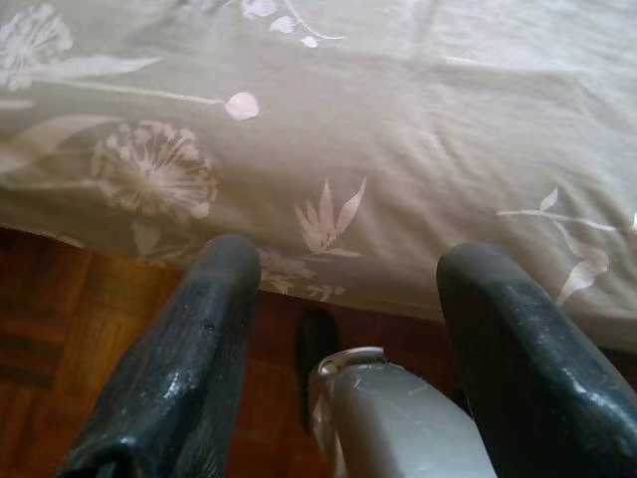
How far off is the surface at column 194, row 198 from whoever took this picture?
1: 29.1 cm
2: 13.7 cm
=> 1
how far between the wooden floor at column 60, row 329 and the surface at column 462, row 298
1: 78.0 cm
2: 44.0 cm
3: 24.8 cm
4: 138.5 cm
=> 1
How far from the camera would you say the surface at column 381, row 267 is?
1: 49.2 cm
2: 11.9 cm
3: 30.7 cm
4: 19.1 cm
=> 3
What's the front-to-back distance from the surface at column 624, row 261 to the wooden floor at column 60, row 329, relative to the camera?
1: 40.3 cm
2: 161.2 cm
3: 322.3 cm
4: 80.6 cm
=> 1
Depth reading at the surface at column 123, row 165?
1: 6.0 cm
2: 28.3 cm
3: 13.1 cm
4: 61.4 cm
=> 2
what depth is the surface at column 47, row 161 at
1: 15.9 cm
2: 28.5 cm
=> 2
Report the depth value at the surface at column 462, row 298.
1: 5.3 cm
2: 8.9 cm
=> 2
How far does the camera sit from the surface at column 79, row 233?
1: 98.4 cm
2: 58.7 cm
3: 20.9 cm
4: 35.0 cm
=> 4
